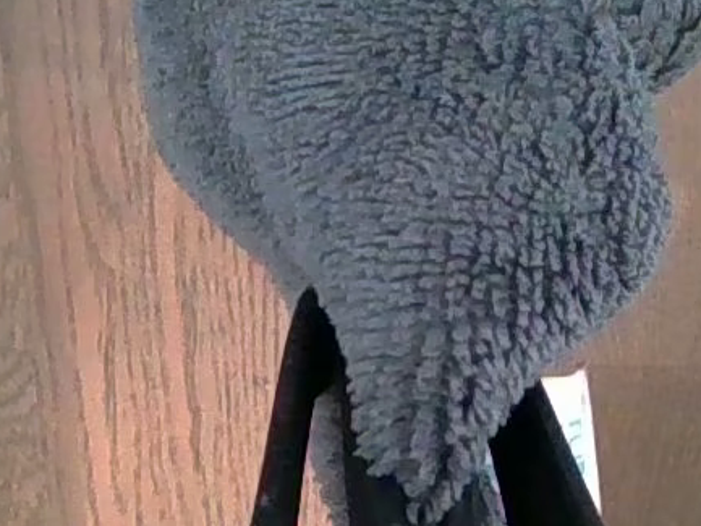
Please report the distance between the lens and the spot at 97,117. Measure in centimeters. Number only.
46.0
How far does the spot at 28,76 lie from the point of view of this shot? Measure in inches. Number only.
17.8
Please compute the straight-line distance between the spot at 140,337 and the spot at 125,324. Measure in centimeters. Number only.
0.9
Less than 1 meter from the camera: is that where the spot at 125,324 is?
Yes
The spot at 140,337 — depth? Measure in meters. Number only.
0.494
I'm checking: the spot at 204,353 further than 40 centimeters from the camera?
Yes
